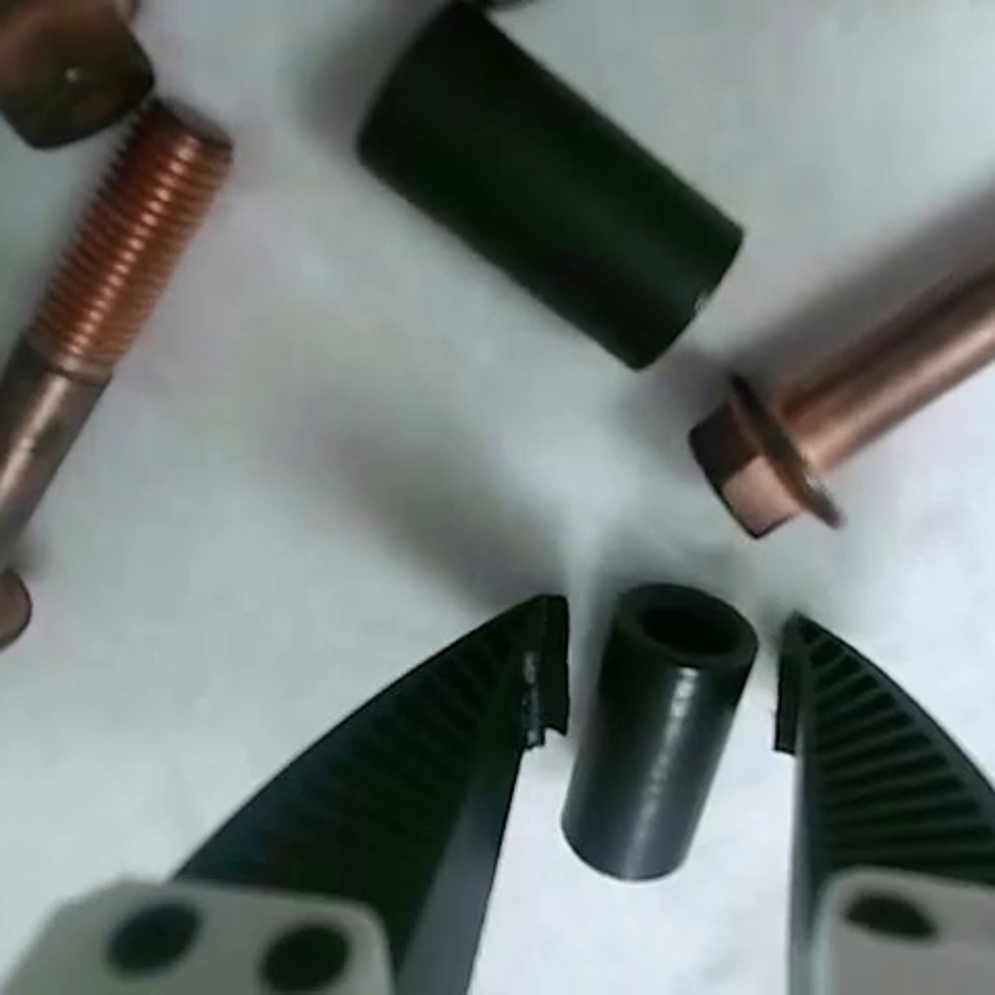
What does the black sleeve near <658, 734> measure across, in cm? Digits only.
1.8
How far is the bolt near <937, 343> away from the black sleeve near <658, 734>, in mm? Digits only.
58
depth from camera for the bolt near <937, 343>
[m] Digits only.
0.100
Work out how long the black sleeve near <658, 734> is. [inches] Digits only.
1.6
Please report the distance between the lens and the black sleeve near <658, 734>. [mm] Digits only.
118
